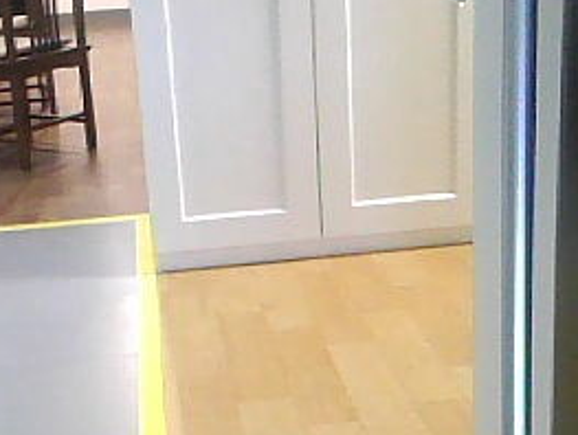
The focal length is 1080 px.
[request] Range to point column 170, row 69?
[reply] 2.406 m.
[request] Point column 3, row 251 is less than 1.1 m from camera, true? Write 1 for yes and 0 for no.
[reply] 0
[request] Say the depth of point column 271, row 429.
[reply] 1.838 m.
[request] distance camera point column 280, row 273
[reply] 2.461 m.
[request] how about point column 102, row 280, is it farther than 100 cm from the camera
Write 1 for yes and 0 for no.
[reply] 1
